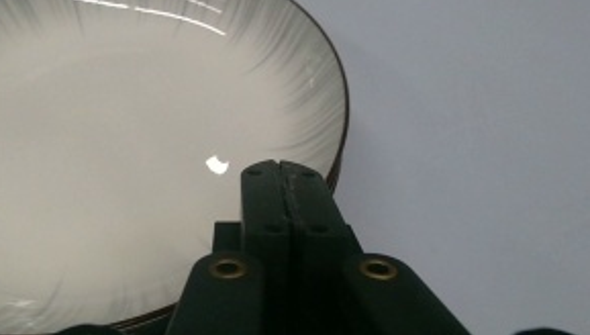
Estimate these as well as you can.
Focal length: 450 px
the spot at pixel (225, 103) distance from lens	196 millimetres
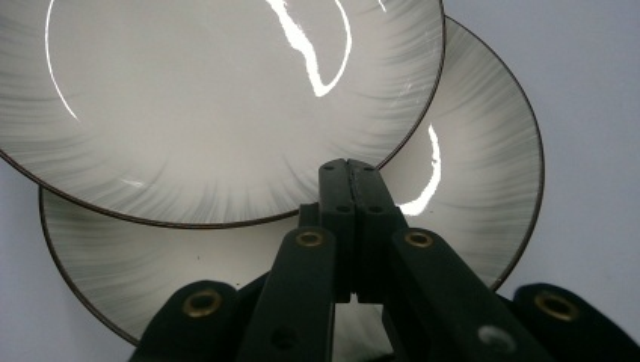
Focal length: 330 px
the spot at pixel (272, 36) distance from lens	175 millimetres
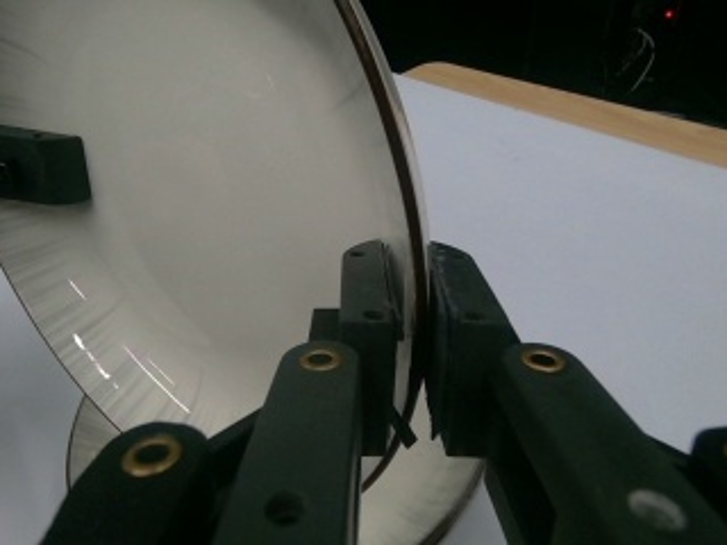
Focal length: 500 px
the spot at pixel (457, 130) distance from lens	441 millimetres
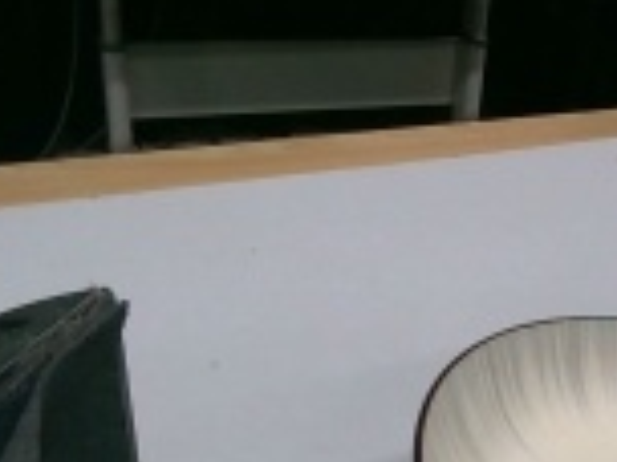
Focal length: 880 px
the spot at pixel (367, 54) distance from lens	1858 millimetres
